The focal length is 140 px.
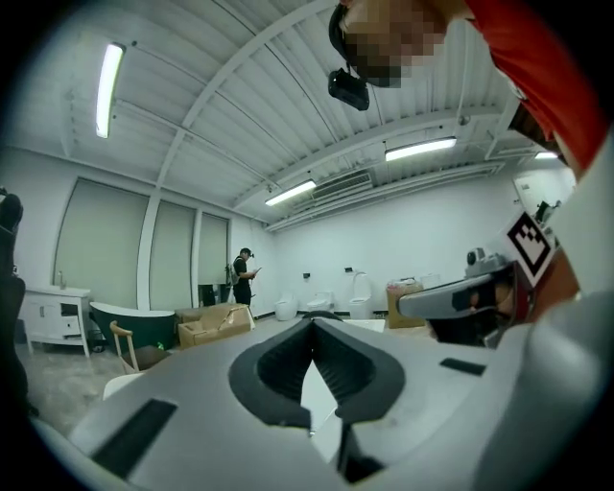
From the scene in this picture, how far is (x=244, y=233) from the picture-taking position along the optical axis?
11.805 ft

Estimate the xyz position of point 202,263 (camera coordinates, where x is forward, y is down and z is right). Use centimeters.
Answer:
(266.3, 38.9, -224.8)

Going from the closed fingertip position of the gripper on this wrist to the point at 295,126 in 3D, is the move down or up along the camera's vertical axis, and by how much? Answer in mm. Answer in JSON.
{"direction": "up", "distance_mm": 1751}

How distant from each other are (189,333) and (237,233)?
2.66m

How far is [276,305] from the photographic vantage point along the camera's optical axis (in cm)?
334.3

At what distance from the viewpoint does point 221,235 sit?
10.341 ft

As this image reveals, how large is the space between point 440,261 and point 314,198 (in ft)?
10.32

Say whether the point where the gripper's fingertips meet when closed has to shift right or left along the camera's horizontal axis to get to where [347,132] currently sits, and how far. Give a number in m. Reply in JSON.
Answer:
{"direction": "right", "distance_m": 0.583}

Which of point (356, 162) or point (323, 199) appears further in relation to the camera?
point (323, 199)

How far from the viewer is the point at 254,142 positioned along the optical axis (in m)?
1.91

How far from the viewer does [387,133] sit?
158.2 centimetres

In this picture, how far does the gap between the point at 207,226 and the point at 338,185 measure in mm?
3025

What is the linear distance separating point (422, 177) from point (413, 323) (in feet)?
9.15

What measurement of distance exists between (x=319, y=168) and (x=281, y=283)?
326.2 centimetres

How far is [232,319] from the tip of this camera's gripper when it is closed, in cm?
187.4

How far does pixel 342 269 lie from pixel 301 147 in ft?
8.92

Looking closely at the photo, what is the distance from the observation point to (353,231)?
336.3 cm

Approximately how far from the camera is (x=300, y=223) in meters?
4.14

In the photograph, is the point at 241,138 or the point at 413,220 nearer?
the point at 241,138

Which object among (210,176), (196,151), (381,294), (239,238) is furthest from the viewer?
(239,238)

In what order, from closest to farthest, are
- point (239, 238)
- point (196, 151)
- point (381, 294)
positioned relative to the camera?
point (196, 151) < point (381, 294) < point (239, 238)

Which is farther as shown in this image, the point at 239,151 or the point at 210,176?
the point at 210,176

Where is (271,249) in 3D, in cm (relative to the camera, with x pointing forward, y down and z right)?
(433.9, 14.9, -113.0)

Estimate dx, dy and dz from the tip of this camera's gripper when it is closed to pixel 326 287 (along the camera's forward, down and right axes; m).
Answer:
(3.425, 1.009, 0.434)

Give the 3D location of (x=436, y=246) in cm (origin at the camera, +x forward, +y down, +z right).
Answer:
(244.8, 4.1, 263.7)

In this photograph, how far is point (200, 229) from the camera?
2.73 metres

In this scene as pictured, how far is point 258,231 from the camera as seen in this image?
4030 millimetres
